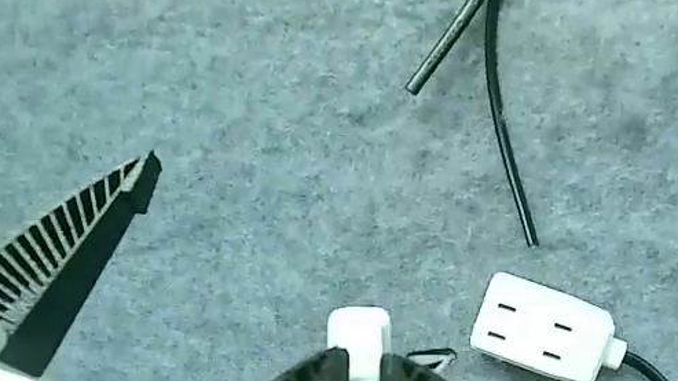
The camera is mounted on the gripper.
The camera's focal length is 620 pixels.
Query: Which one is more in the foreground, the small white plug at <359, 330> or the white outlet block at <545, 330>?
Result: small white plug
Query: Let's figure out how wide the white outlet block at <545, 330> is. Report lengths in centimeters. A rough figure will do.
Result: 3
